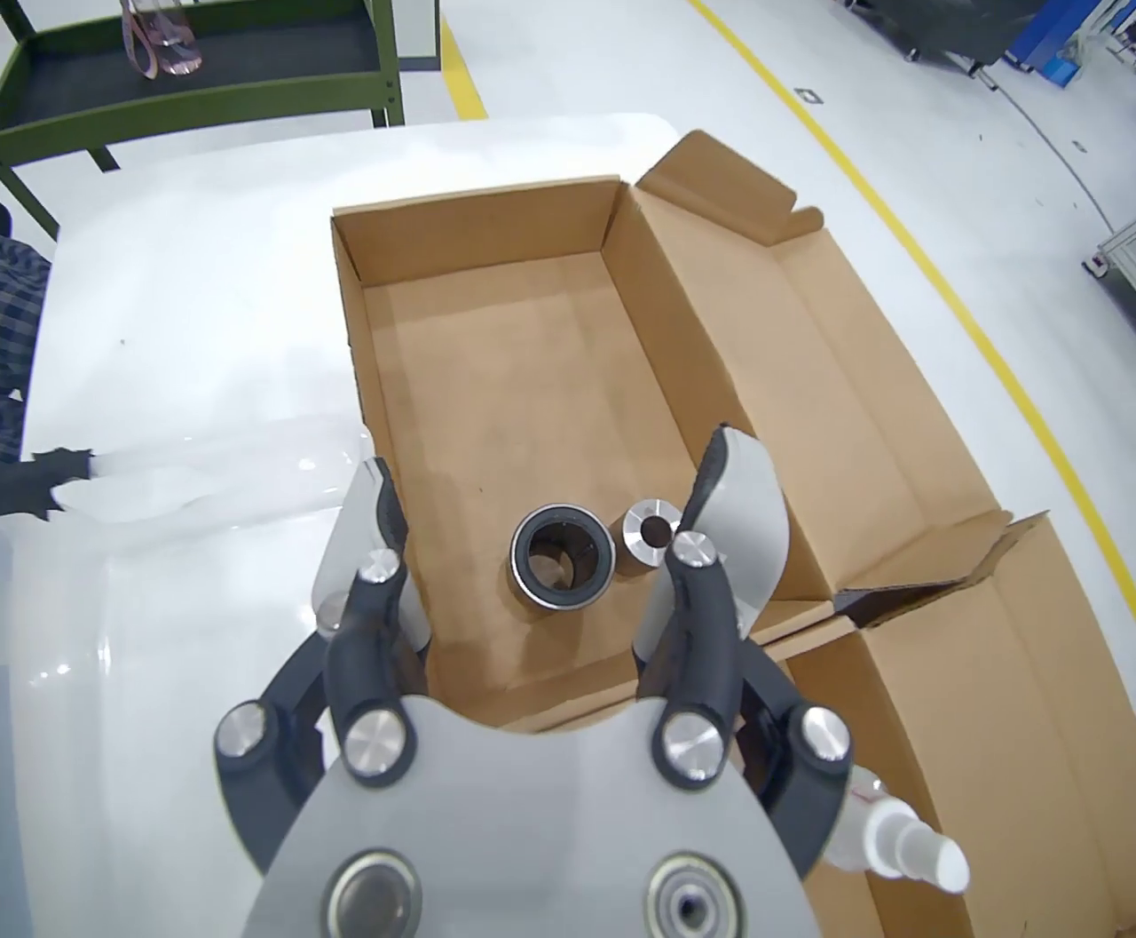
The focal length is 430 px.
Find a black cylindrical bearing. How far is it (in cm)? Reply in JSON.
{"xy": [570, 542], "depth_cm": 23.7}
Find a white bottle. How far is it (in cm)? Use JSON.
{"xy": [877, 831], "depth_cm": 13.5}
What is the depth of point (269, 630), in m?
0.244
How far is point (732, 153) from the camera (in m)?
0.319
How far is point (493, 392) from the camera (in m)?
0.310
